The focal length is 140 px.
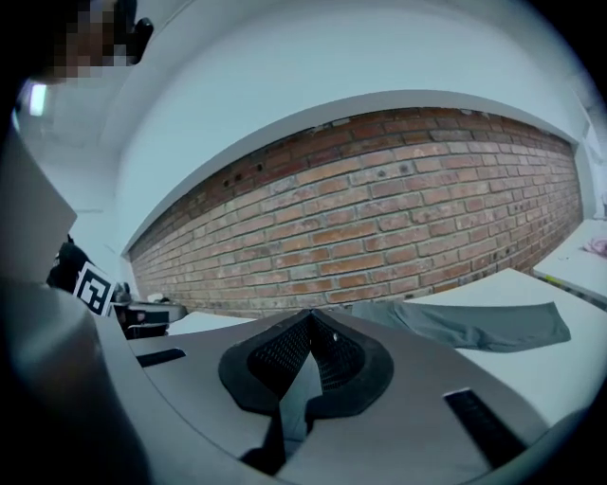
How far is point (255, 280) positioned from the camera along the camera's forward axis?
1.992 feet

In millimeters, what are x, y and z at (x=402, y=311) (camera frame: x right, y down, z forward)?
(262, 198, 347)

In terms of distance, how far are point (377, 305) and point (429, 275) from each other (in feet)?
0.78

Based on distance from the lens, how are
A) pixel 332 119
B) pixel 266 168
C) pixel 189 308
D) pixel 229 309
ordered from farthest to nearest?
pixel 189 308 → pixel 229 309 → pixel 266 168 → pixel 332 119

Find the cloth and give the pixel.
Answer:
(305, 365)

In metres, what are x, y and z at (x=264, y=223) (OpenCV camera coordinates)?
(-0.193, -0.079, 0.568)

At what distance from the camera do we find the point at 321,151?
0.48 meters

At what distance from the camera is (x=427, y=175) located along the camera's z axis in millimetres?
403

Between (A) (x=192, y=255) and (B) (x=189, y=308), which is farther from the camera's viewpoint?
(B) (x=189, y=308)

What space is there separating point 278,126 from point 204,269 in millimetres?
788

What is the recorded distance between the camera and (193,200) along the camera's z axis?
2.187 feet

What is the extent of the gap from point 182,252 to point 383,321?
1104 millimetres

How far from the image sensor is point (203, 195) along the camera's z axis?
25.33 inches

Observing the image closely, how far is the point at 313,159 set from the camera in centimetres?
49.5

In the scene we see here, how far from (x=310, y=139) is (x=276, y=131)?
5.40 inches

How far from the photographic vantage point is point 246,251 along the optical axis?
604 millimetres

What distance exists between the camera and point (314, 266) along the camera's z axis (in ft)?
1.76

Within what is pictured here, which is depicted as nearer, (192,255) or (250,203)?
(250,203)
